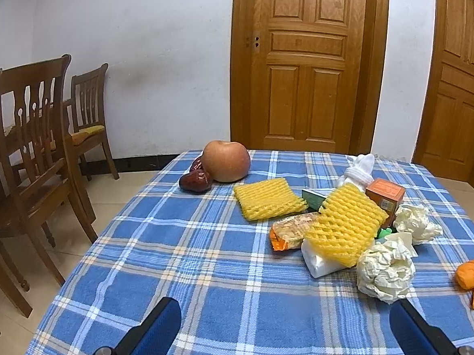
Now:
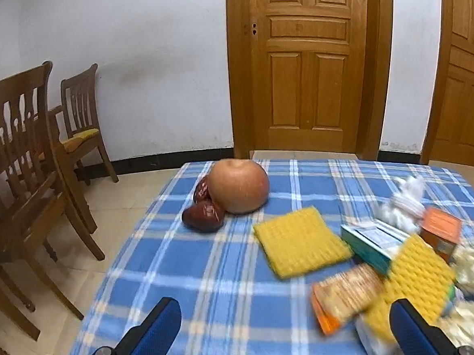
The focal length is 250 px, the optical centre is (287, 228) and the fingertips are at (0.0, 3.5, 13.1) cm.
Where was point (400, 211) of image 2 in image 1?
[351, 180]
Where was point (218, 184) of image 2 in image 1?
[209, 157]
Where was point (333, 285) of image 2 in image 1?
[287, 223]
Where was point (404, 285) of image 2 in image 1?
[335, 211]
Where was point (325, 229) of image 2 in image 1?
[289, 192]
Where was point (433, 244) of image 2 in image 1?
[376, 201]
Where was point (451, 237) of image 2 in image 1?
[392, 196]
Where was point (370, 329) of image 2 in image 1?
[310, 246]
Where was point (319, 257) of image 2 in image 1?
[281, 208]
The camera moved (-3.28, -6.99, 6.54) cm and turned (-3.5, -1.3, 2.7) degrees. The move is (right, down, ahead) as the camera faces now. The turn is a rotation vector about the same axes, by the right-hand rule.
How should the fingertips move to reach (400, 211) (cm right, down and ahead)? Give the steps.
Match in image 1: (351, 180)
Lens distortion: small
Without the rotation = (351, 180) rotated by (3.5, 1.3, -2.7) degrees = (355, 160)
Parallax in y = 160 - 211 = -51 px
Pixels from centre = 160 - 228 = -68 px
Depth = (focal length · move down - pixels from centre · move ahead) / parallax = (250 · (-6.99) - (-68) · 6.54) / (-51) = (-1747.5 - (-444.72)) / (-51) = -1302.78 / (-51) = 25.5 cm
Right of the camera ≈ 12.5 cm
Down from the camera ≈ -1.8 cm
From the fingertips = (right, down, depth) - fingertips = (12.5, -1.8, 25.5) - (0.0, 3.5, 13.1) = (12.5, -5.3, 12.4) cm
Is that point where the fingertips would close? no
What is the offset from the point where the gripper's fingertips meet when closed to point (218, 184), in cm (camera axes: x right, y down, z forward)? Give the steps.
Match in image 1: (209, 157)
Lens distortion: too large to triangulate
Estimated depth ≈ 27.5 cm
Right of the camera ≈ -7.8 cm
Down from the camera ≈ -5.1 cm
From the fingertips = (right, down, depth) - fingertips = (-7.8, -5.1, 27.5) - (0.0, 3.5, 13.1) = (-7.8, -8.6, 14.4) cm
Is that point where the fingertips would close? no
